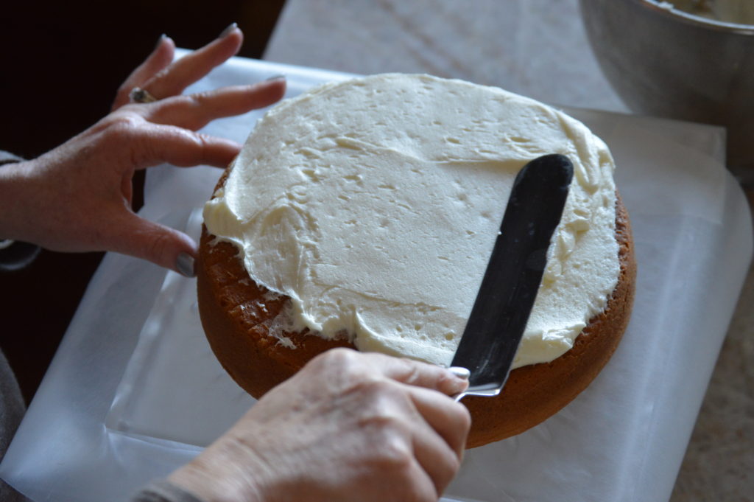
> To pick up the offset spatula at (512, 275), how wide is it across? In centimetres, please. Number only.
2.7
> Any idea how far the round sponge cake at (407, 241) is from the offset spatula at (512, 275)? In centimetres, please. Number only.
5.9
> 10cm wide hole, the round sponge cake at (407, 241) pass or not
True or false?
false
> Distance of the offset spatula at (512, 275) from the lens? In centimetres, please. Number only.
56.7
